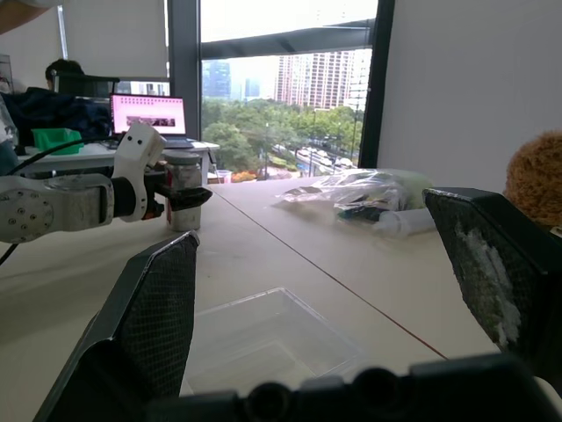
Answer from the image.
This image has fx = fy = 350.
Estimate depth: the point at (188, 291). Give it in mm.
About 90mm
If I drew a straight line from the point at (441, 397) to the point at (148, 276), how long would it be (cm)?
About 5.6cm
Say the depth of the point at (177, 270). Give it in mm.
About 86mm
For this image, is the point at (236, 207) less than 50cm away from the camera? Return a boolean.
False
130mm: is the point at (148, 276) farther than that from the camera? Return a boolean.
False
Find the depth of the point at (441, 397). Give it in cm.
About 4.5cm
